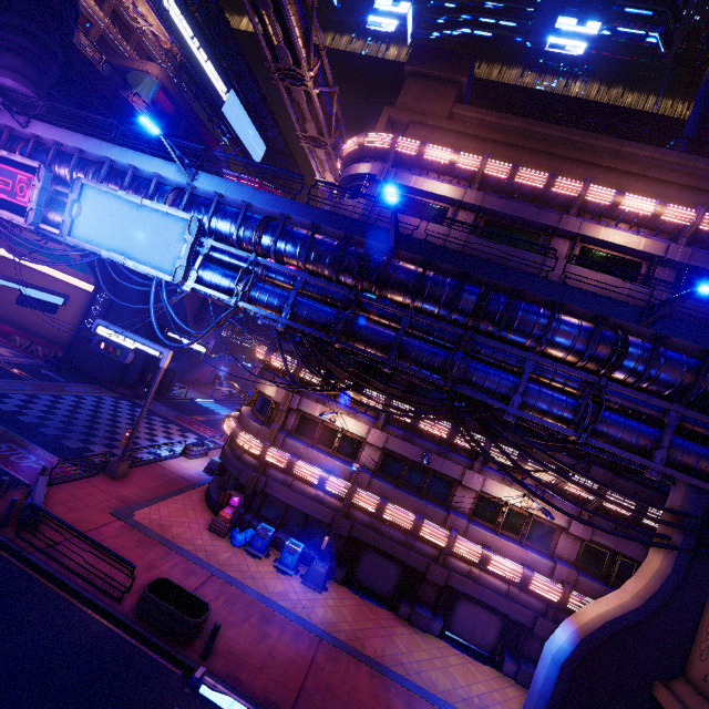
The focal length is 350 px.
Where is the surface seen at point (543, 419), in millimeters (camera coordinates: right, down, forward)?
(7006, 2404, 13148)

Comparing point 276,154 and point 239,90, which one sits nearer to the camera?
point 239,90

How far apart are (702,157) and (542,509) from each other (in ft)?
68.4

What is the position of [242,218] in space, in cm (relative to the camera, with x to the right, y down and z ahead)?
(-501, -604, 1579)

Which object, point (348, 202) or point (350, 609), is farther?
point (348, 202)

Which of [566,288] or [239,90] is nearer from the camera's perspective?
[566,288]

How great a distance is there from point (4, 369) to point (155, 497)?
68.9 feet

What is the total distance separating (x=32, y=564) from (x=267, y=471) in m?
9.55

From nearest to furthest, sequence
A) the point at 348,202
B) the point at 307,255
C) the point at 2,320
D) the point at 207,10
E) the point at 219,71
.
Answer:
1. the point at 307,255
2. the point at 348,202
3. the point at 2,320
4. the point at 207,10
5. the point at 219,71

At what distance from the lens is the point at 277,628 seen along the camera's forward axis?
43.2ft

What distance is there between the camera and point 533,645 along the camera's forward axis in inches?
635

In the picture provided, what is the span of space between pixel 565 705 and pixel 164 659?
1386 centimetres

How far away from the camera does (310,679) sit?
38.2 ft

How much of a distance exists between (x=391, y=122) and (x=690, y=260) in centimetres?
1838

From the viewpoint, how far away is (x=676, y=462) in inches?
494

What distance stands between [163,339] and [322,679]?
15.3m

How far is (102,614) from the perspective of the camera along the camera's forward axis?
36.5 ft

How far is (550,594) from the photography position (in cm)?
1548

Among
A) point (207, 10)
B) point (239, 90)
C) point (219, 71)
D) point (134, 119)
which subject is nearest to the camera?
point (134, 119)

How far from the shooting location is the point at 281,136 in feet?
220

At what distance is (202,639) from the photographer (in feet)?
37.6

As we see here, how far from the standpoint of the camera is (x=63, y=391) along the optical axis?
94.0 ft

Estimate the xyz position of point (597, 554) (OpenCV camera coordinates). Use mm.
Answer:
(11297, 9289, 16469)
